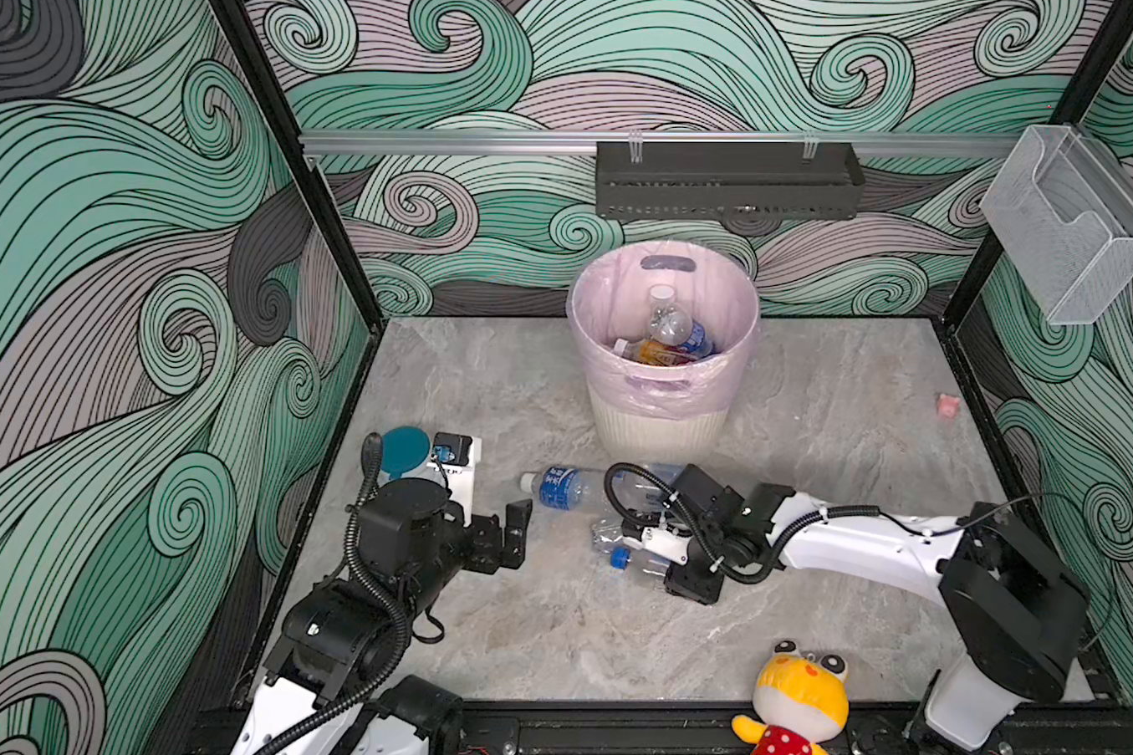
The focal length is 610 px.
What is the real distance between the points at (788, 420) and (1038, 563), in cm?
61.7
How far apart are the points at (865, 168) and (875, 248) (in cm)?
18.0
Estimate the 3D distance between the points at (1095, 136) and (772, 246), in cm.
50.4
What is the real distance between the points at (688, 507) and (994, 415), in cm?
76.4
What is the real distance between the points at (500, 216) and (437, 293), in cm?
24.2
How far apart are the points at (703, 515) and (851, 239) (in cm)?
69.1
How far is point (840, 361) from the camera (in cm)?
116.8
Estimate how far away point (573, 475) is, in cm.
93.4
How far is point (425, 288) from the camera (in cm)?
121.9
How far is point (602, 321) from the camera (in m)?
0.984
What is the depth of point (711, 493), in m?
0.689
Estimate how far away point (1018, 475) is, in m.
1.060
